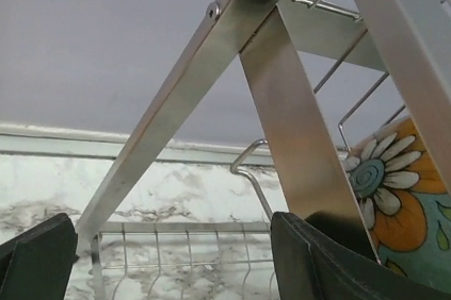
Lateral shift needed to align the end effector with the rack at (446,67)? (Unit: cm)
6.0 cm right
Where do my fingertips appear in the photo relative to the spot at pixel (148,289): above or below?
above
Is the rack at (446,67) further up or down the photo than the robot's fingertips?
up
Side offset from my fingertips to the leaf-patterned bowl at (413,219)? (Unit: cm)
8.0 cm right
